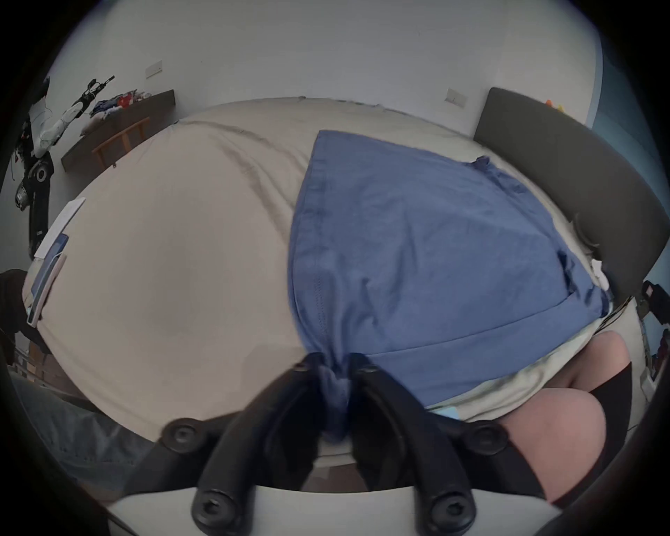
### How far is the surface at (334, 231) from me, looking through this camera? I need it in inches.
Somewhere near 7.6 in.

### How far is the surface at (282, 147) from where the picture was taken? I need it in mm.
306 mm from the camera.

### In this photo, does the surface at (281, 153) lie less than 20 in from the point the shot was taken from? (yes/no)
Yes.

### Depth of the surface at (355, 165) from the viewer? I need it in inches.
It's 10.7 in away.

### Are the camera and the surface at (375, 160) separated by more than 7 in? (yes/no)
Yes.

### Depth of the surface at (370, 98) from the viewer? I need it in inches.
Looks like 38.0 in.

